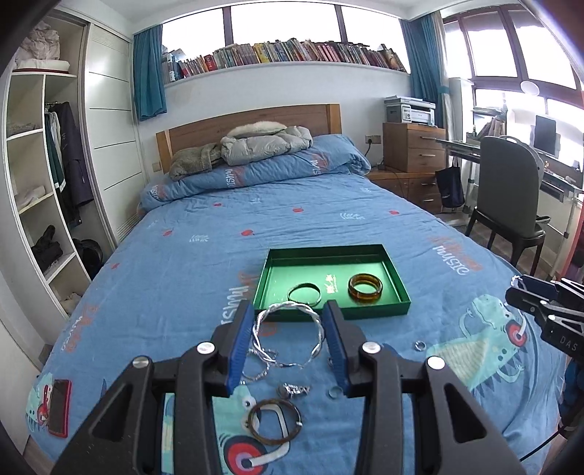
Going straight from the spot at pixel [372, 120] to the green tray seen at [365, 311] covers 2.0 metres.
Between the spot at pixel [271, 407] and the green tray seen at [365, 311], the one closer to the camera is the spot at pixel [271, 407].
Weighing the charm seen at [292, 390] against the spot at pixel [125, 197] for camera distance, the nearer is the charm seen at [292, 390].
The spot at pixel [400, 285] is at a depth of 0.4 metres.
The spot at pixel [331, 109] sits 1.6 metres from the camera.
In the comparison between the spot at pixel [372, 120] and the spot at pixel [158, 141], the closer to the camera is the spot at pixel [158, 141].
